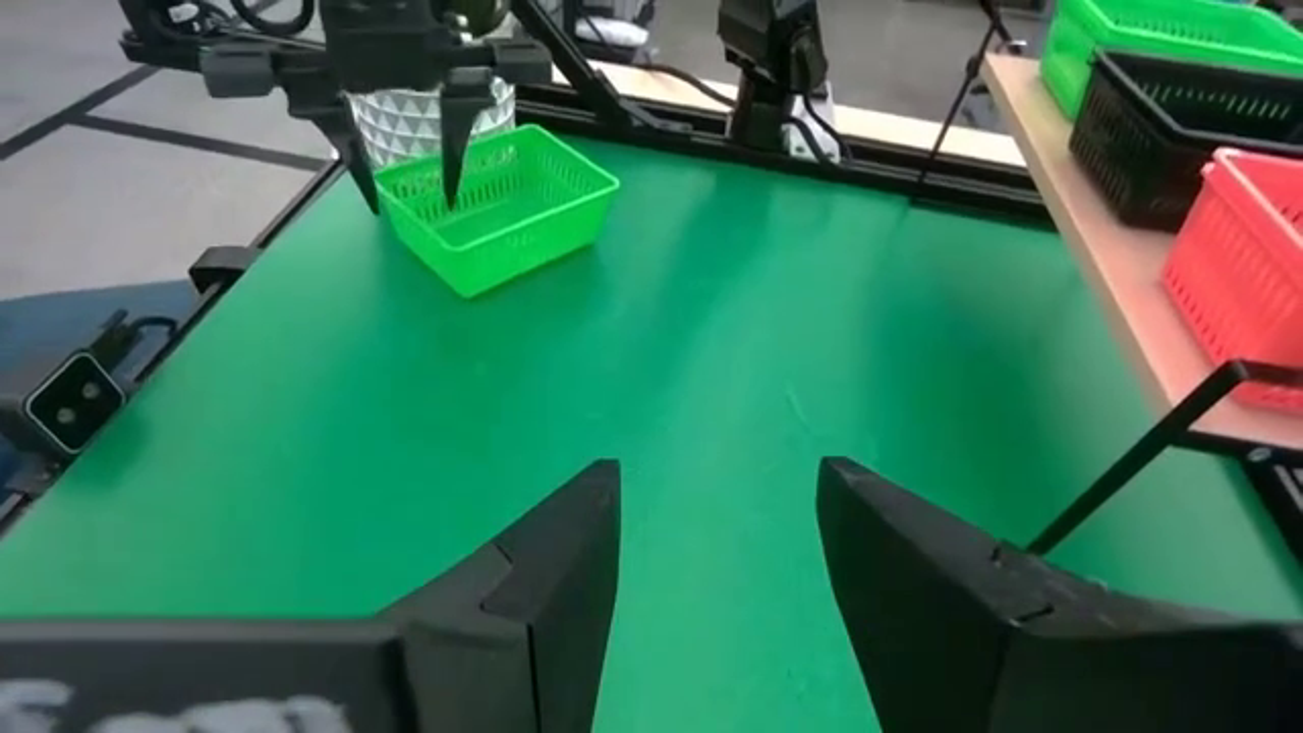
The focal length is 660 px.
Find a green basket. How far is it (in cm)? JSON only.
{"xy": [536, 194], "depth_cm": 55.4}
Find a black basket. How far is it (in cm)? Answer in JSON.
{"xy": [1247, 119], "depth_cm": 40.0}
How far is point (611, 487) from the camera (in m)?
0.094
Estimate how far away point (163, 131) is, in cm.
216.1
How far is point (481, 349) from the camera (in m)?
0.439
